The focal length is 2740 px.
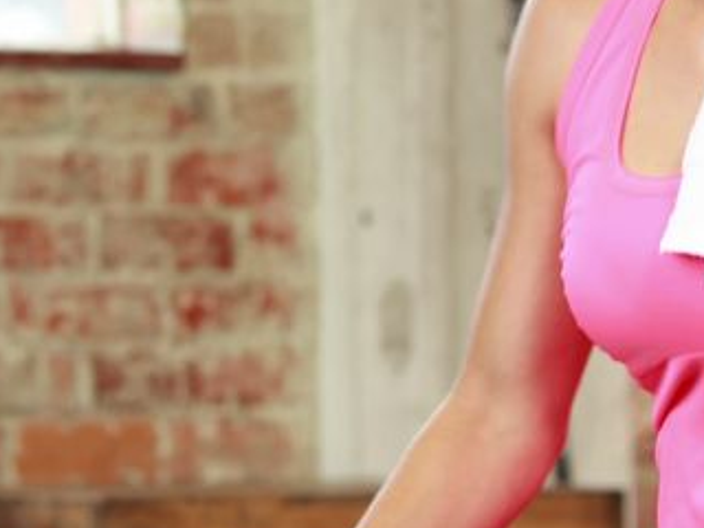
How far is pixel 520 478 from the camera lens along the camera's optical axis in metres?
2.01

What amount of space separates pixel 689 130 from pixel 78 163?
2.36 meters

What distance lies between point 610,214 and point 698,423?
154 mm

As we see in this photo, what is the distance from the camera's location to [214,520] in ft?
12.3

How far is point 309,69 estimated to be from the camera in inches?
171

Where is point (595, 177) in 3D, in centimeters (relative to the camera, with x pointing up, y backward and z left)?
(6, -193, -17)

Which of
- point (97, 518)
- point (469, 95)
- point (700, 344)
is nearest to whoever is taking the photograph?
point (700, 344)

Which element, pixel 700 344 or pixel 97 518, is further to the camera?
pixel 97 518

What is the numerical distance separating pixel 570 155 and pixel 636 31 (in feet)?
0.33

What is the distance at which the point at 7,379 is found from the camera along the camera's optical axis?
4152 millimetres

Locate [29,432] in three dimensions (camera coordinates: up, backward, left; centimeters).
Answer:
(-26, -417, 49)

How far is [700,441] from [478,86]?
2510 mm

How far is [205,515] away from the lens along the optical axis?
3725 mm

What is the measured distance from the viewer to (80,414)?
4206 mm

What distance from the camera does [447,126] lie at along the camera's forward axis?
4363mm

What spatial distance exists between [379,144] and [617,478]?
0.66m

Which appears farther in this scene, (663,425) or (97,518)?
(97,518)

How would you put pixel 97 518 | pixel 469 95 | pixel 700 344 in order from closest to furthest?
1. pixel 700 344
2. pixel 97 518
3. pixel 469 95

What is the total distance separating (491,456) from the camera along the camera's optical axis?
6.58ft

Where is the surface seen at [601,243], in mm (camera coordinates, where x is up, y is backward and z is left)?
(15, -1894, -170)

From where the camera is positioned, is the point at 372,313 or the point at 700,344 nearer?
the point at 700,344

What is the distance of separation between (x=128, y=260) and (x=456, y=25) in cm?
64

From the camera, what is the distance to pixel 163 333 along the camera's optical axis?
168 inches
